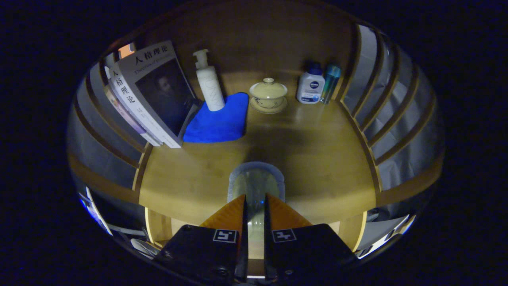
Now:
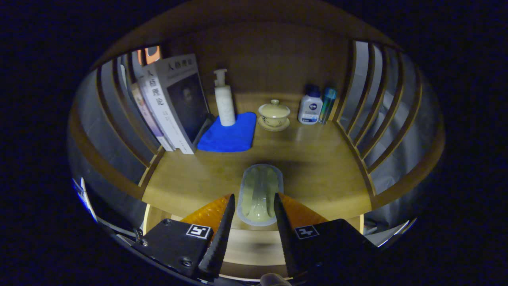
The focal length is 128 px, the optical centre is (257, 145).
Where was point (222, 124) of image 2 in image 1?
[210, 109]
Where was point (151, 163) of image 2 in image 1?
[139, 163]
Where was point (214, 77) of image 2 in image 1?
[195, 59]
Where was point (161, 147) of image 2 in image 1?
[147, 143]
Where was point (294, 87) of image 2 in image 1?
[291, 63]
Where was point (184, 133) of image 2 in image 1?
[165, 127]
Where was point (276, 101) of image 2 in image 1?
[270, 80]
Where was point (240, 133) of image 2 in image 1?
[230, 119]
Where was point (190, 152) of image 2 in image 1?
[177, 146]
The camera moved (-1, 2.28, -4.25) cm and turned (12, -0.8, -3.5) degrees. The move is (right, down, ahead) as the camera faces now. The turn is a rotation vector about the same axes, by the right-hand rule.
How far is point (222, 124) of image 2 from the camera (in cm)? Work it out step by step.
Match in image 1: (210, 109)
Lens distortion: too large to triangulate
Depth ≈ 35.3 cm
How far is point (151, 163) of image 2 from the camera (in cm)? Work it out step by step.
Match in image 1: (139, 163)
Lens distortion: too large to triangulate
Depth ≈ 24.2 cm
